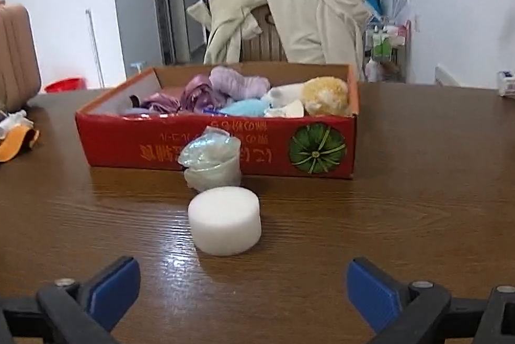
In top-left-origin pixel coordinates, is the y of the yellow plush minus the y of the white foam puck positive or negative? Negative
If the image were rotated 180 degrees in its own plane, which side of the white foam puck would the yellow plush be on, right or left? Left
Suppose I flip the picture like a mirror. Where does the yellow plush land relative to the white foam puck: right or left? Left
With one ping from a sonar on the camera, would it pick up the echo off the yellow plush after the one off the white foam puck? Yes
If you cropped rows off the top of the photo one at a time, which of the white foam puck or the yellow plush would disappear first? The yellow plush
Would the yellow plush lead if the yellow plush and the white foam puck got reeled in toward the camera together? No
